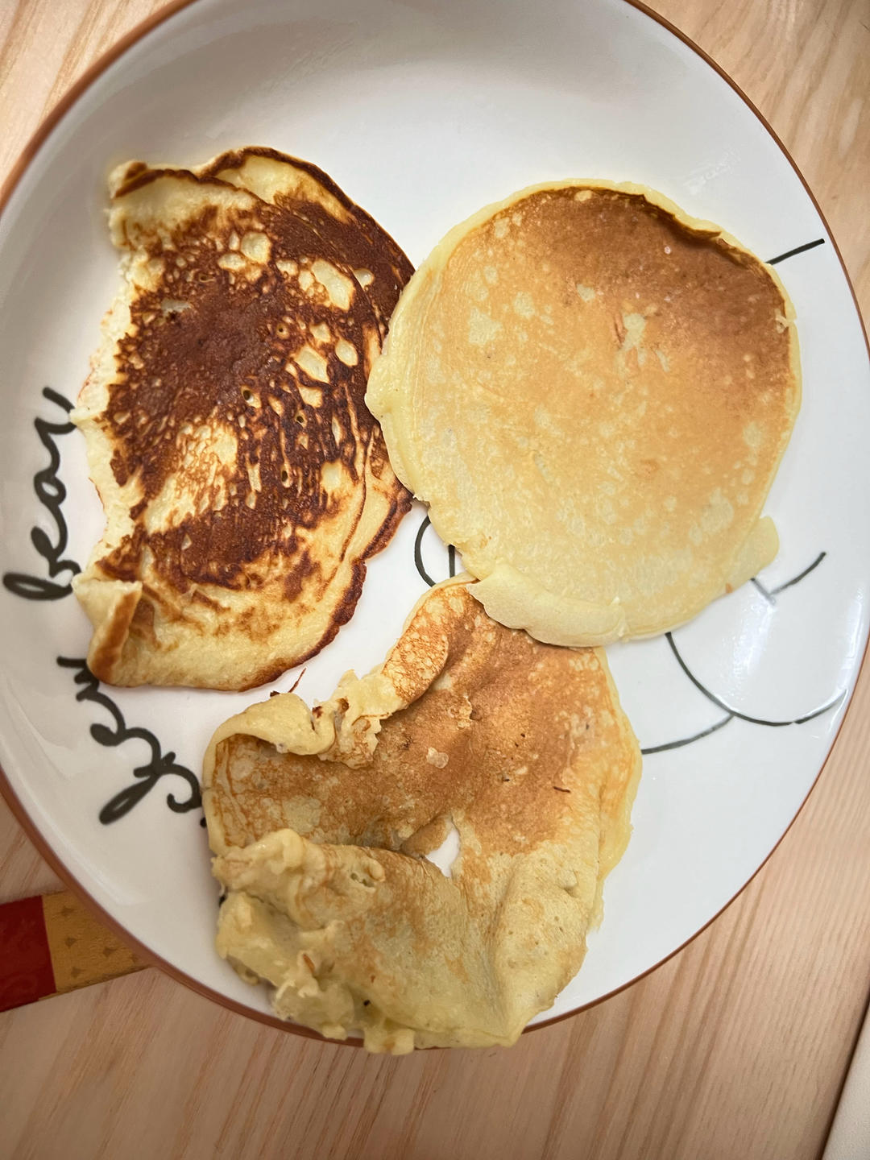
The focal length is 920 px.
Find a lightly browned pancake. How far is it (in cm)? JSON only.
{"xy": [227, 441], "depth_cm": 21.7}
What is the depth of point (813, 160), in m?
0.267
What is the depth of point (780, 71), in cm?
26.1
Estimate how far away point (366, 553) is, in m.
0.229
